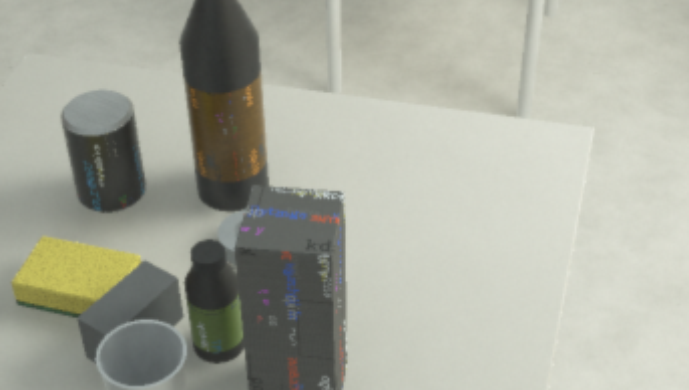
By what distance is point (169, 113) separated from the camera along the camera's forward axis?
133.1 cm

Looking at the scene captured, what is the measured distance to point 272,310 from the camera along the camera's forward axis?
0.907m

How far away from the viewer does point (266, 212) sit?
897 millimetres

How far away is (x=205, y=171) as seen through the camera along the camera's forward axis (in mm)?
1176

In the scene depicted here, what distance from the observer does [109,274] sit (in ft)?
3.575

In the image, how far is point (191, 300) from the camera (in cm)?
100.3

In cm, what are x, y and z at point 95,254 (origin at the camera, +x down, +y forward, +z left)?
(5.7, 111.1, 24.0)

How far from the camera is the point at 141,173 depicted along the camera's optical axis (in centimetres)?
120.3

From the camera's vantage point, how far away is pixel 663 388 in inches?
72.11

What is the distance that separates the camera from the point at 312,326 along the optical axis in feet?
2.995
